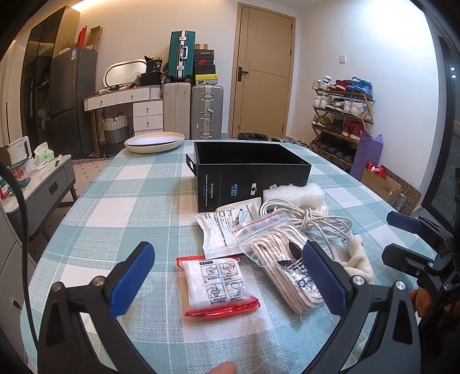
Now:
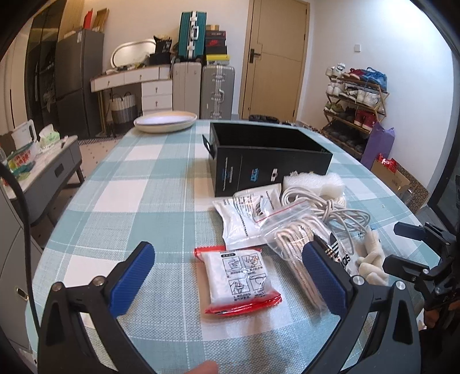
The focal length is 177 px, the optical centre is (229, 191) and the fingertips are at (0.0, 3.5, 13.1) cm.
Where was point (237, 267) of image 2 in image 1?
[214, 274]
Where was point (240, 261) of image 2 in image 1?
[217, 268]
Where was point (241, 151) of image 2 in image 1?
[220, 168]
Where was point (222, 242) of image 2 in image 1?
[202, 252]
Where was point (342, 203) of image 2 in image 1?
[324, 211]
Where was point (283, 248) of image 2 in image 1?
[260, 256]
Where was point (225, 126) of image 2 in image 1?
[207, 145]
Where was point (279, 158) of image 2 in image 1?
[258, 172]
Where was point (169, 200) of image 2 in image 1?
[156, 216]
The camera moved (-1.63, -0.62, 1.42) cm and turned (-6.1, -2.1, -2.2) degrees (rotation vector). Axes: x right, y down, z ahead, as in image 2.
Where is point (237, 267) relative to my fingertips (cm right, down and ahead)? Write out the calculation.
Same point in image 1: (214, 274)
Lens distortion: too large to triangulate
Depth ≈ 13.2 cm
Right of the camera ≈ 0.7 cm
Down from the camera ≈ 6.1 cm
From the fingertips = (right, down, depth) − fingertips = (0.7, 6.1, 13.2) − (0.0, 3.5, 13.1) = (0.7, 2.6, 0.1) cm
Would closing now pinch that exact spot? no
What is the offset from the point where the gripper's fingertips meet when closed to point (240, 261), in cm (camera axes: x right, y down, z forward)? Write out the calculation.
Same point in image 1: (217, 268)
Lens distortion: small
With the camera's turn undone = (217, 268) rotated by (6.1, 2.1, 2.2) degrees = (221, 246)
Disparity in x = 221 − 240 = -19 px
Pixels from centre = 221 − 229 = -8 px
Depth = (focal length × move right − pixels from centre × move ahead) ÷ disparity = (177 × (-1.63) − (-8) × 1.42) ÷ (-19) = (-288.51 − (-11.36)) ÷ (-19) = -277.15 ÷ (-19) = 14.6 cm
Right of the camera ≈ 1.0 cm
Down from the camera ≈ 6.1 cm
From the fingertips = (right, down, depth) − fingertips = (1.0, 6.1, 14.6) − (0.0, 3.5, 13.1) = (1.0, 2.6, 1.5) cm
Would closing now pinch that exact spot? no
